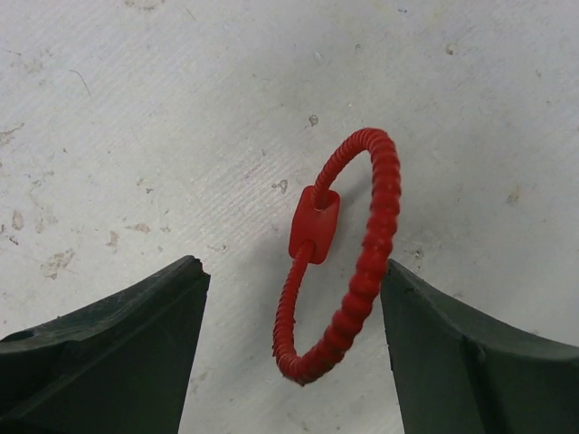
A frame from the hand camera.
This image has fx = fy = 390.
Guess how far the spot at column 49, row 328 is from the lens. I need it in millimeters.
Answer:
83 millimeters
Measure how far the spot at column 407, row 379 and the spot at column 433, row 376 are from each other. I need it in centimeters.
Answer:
2.4 centimeters
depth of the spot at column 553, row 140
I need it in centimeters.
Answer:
19.1 centimeters
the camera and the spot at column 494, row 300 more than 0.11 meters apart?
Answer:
yes
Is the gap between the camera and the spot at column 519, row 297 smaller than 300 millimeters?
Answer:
yes
